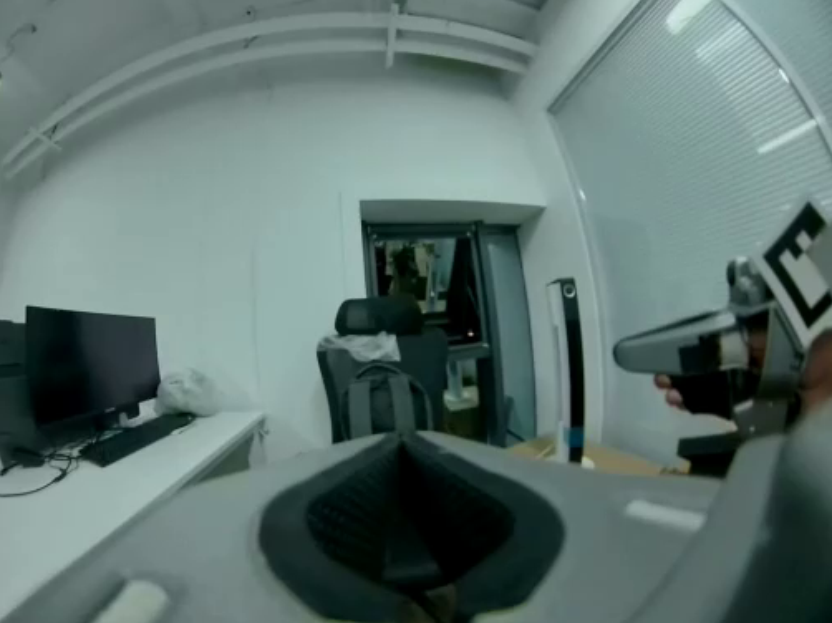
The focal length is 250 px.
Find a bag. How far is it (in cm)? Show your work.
Location: (383, 398)
Edges: (339, 404), (425, 392)
Span in the image = sqrt((425 - 339)^2 + (404 - 392)^2) = 87 px
Physical span ≈ 27.2 cm
Distance = focal length * physical span / span in the image = 250 * 27.2 / 87 = 78.2 cm
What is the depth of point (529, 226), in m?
1.580
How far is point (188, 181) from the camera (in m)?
1.176
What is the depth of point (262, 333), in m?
1.155
